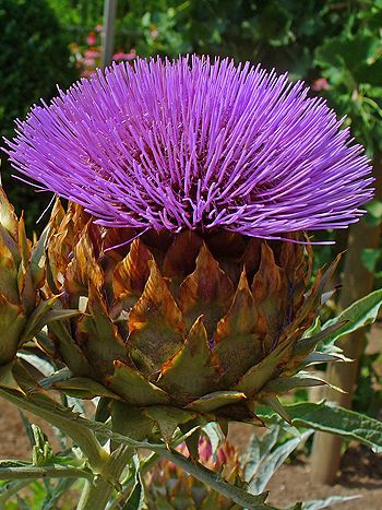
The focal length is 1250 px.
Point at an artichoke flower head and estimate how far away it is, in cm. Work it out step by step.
Location: (188, 234)
Edges: (168, 437), (198, 57)
Apparent size = √((198 − 168)² + (437 − 57)²) = 381 px
Real size ≈ 13.8 cm
Depth = focal length × real size ÷ apparent size = 1250 × 13.8 ÷ 381 = 45.3 cm
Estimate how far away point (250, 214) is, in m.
0.450
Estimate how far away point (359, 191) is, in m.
0.462
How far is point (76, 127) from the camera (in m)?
0.459
